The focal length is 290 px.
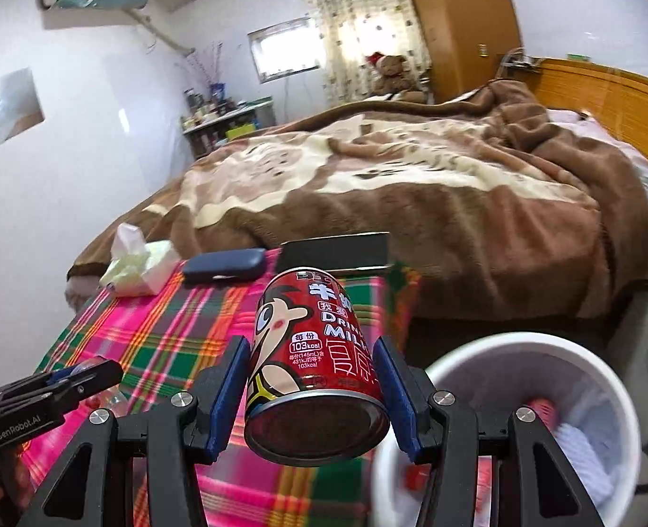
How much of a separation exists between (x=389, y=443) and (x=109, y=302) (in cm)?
52.1

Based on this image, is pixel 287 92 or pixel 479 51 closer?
pixel 479 51

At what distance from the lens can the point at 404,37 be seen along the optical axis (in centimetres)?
177.9

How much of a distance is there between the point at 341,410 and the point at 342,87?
99.41 inches

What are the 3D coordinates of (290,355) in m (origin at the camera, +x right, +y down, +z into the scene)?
(-0.012, 0.032, 0.097)

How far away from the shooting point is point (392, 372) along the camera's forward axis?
0.300ft

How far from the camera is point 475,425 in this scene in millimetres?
62

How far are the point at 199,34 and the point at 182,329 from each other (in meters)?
2.84

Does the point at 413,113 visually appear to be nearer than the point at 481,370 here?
No

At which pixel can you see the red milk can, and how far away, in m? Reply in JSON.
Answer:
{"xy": [315, 373], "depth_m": 0.090}

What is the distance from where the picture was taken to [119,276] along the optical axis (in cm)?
41.3

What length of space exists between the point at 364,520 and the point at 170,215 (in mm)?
757

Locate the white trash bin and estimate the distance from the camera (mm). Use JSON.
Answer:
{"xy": [528, 350], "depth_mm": 214}

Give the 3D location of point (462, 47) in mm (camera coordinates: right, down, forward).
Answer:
(854, -1301, 1253)

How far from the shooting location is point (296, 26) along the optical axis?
1.89m

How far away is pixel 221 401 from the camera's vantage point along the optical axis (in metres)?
0.08

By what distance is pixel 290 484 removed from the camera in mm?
170

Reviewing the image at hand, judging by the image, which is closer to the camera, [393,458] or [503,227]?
[393,458]

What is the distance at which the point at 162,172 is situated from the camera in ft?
6.12
